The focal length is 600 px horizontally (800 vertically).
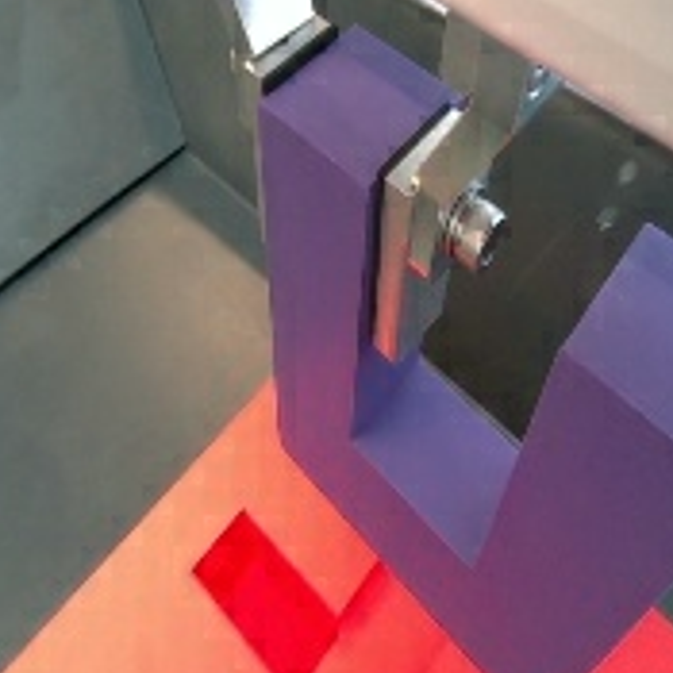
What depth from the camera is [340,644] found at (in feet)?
0.866

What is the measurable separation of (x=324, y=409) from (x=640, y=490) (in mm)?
87

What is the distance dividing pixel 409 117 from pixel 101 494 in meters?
0.291

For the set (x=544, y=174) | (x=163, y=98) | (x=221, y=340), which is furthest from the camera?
(x=163, y=98)

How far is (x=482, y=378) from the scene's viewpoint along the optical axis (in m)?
0.379

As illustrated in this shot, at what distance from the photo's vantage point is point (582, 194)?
30.9cm

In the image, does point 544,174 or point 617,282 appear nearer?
point 617,282

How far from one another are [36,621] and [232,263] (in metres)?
0.223

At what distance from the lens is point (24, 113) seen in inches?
17.47

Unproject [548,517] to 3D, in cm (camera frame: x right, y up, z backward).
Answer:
(4.3, -2.7, -12.1)

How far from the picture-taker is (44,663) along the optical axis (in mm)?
247

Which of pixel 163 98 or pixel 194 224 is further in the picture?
pixel 163 98

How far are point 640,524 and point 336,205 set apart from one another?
0.071m

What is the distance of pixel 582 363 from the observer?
97mm

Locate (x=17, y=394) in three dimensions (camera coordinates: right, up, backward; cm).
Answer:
(-20.9, -2.8, -38.3)

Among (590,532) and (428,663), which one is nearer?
(590,532)

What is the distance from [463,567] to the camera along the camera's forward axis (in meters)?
0.151

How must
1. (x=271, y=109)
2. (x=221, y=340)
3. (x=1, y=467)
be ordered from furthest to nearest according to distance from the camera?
1. (x=221, y=340)
2. (x=1, y=467)
3. (x=271, y=109)

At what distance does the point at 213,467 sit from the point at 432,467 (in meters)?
0.163

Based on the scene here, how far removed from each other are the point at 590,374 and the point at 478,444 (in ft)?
0.238

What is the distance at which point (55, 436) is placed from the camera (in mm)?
367

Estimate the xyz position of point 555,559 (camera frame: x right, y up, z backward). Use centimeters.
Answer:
(4.6, -3.5, -12.4)

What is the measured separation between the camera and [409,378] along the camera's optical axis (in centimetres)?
17.7
